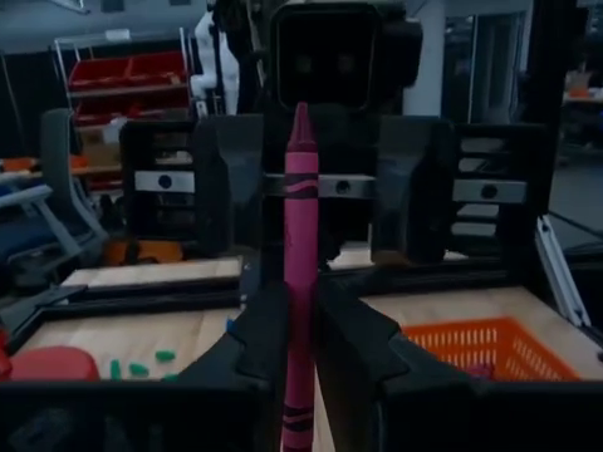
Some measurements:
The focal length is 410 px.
How much should the end effector move right or left, up or down, and forward or back to get to the magenta paper-wrapped crayon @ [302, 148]?
a: left 2 mm / up 40 mm / forward 5 mm
b: left 2 mm / down 40 mm / forward 5 mm
Answer:
a
